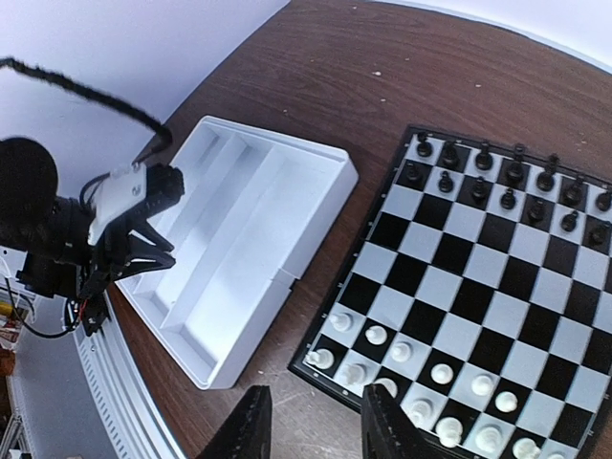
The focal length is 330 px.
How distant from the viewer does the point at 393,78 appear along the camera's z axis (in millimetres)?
391

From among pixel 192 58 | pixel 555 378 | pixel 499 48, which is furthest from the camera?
pixel 192 58

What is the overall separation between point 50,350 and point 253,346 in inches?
20.93

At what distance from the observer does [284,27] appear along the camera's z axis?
0.566 metres

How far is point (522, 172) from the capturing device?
25.7 centimetres

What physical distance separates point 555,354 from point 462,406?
86 millimetres

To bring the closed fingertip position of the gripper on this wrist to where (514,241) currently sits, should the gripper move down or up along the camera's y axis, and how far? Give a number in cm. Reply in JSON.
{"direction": "up", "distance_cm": 4.2}

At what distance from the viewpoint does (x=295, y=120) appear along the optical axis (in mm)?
432

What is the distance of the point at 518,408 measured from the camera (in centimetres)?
18.8

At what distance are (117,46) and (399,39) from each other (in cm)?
52.2

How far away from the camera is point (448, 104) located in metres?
0.341

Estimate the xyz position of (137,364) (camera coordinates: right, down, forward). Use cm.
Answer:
(-24.2, 19.2, 38.1)

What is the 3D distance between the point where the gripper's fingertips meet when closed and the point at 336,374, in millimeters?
186

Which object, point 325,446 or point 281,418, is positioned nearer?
point 325,446

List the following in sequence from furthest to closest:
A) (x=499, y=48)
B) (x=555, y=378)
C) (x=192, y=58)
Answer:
(x=192, y=58)
(x=499, y=48)
(x=555, y=378)

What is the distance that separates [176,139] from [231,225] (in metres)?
0.284

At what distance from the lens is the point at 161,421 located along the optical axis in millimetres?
329

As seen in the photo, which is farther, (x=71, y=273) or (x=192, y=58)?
(x=192, y=58)

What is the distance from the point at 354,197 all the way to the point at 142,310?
291 millimetres

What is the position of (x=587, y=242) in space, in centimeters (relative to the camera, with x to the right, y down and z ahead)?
(24.0, 1.3, 21.0)

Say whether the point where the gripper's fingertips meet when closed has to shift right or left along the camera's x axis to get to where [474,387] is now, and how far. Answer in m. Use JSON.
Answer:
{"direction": "right", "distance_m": 0.126}

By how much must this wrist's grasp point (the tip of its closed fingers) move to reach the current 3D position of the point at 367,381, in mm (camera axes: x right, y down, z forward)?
(46, 74, 157)

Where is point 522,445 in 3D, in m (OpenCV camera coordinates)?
(0.161, 0.166, 0.171)

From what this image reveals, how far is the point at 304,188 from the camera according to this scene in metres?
0.372

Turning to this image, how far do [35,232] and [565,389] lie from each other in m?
0.438

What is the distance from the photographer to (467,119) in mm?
324

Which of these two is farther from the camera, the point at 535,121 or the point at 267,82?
the point at 267,82
